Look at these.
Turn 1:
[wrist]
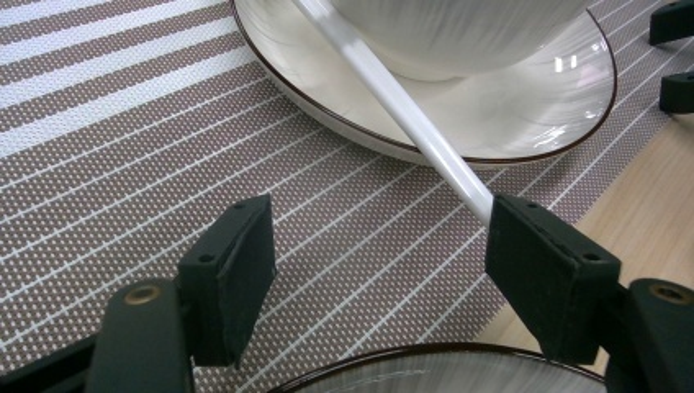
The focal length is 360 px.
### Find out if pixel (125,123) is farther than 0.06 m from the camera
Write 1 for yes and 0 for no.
1

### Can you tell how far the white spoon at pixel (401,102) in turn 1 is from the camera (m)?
0.107 m.

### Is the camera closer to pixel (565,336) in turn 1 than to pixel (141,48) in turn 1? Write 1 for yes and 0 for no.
1

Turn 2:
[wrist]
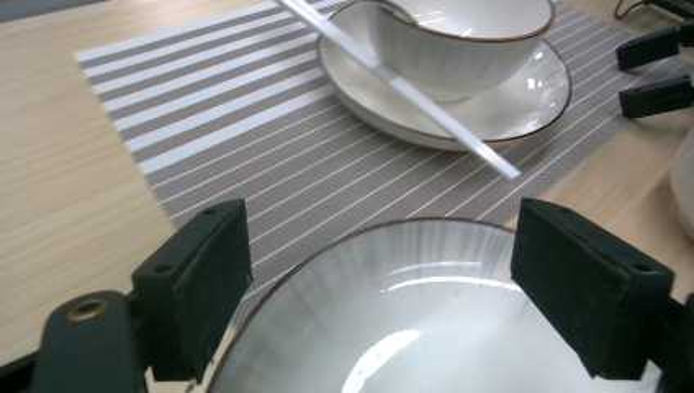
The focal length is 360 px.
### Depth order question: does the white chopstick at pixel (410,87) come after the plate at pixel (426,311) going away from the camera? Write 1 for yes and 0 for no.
1

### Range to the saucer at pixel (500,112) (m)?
0.257 m.

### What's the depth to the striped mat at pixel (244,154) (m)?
0.227 m.

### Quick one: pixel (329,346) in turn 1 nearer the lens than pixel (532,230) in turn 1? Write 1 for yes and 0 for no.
0

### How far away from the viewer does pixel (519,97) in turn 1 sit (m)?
0.177 m.

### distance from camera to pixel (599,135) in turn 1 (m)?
0.188 m.

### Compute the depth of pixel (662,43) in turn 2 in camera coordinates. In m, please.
0.298 m.

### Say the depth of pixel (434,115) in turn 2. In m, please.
0.212 m.

